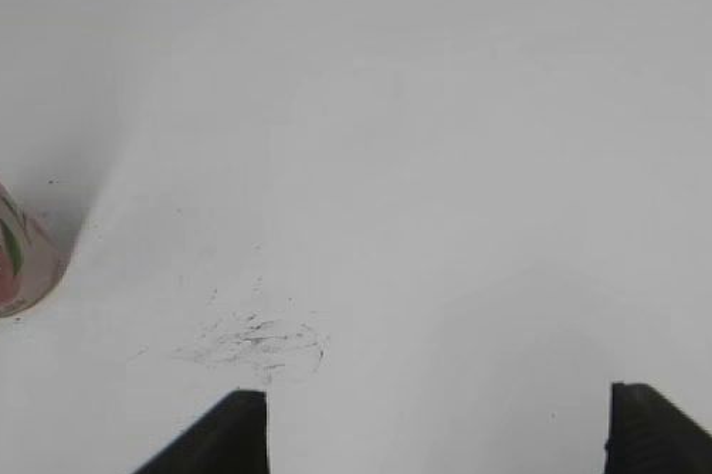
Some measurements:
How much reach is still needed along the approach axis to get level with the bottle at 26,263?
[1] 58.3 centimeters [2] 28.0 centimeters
2
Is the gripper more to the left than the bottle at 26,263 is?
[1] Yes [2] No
2
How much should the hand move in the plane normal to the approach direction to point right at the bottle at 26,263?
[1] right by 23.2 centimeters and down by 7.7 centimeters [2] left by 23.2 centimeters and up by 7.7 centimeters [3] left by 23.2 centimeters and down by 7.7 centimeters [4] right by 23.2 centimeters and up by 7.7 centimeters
3
